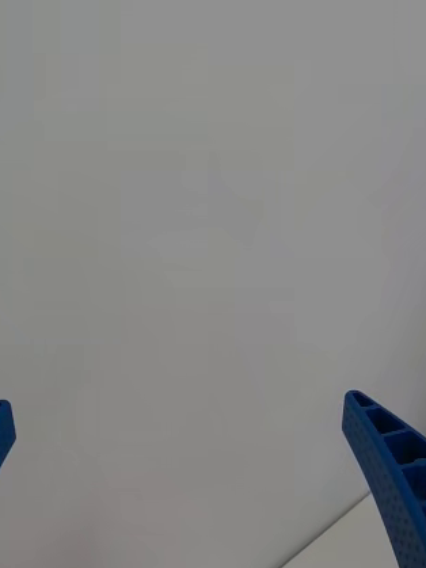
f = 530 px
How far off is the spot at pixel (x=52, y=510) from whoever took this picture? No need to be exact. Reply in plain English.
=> From where the picture was taken, the spot at pixel (x=52, y=510) is about 12 inches away.
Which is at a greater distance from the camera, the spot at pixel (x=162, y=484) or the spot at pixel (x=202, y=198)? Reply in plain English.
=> Between the spot at pixel (x=162, y=484) and the spot at pixel (x=202, y=198), the one lying at greater depth is the spot at pixel (x=162, y=484).
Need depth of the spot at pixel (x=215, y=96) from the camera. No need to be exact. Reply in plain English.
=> From the lens, the spot at pixel (x=215, y=96) is about 11 inches away.
